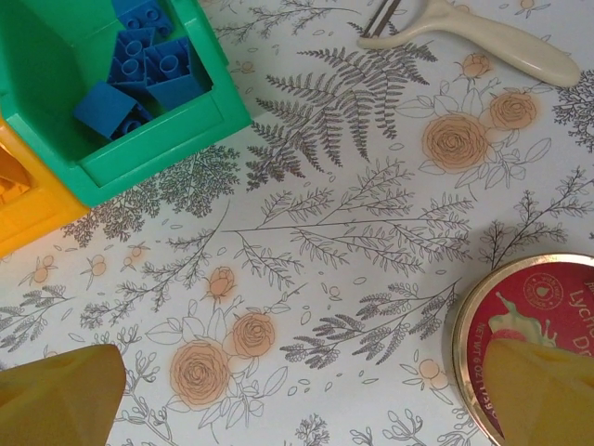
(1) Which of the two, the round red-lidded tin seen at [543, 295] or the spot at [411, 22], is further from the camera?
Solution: The spot at [411, 22].
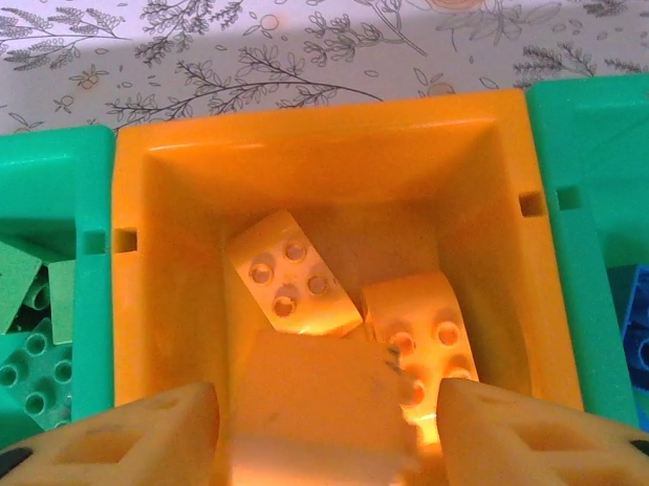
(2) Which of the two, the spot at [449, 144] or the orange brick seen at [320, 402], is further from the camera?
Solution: The spot at [449, 144].
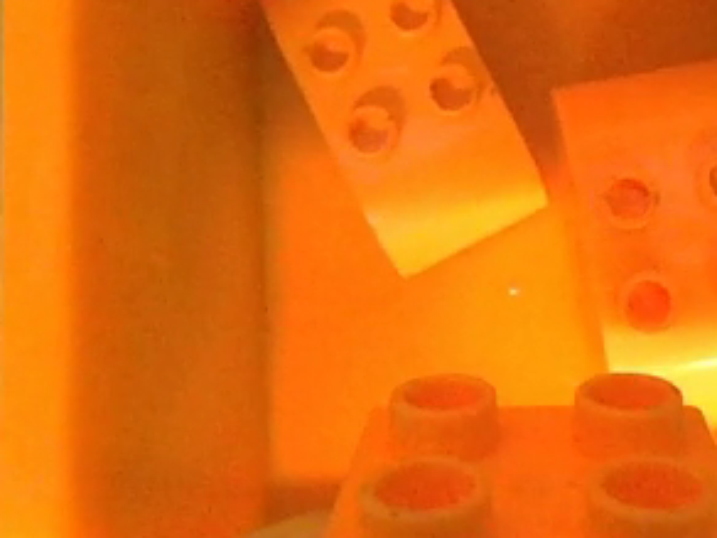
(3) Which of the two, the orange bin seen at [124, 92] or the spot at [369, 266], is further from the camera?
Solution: The spot at [369, 266].
